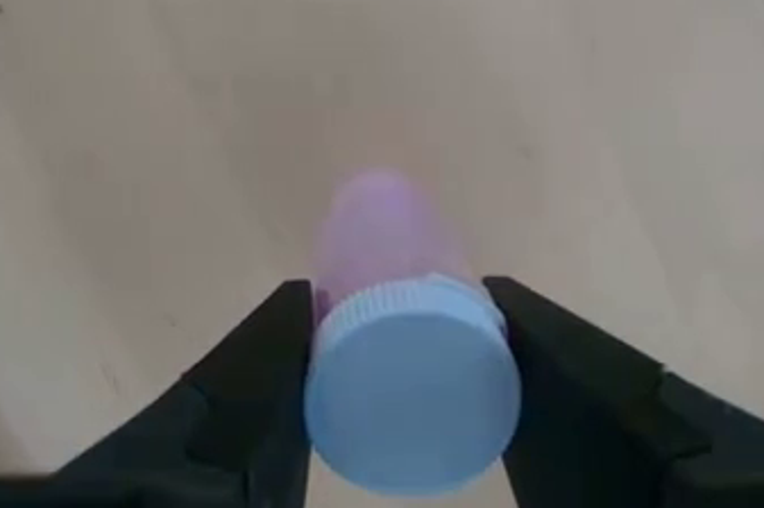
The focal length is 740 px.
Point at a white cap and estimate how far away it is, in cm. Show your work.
Pixel: (413, 384)
Endpoints: (392, 282), (429, 494)
Apparent span = √((429 - 392)² + (494 - 282)²) = 215 px
Actual span ≈ 2.6 cm
Depth = focal length · actual span / apparent span = 740 · 2.6 / 215 = 8.9 cm
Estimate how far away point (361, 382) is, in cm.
8.3
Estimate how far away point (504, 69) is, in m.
0.185
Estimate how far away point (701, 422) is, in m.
0.064
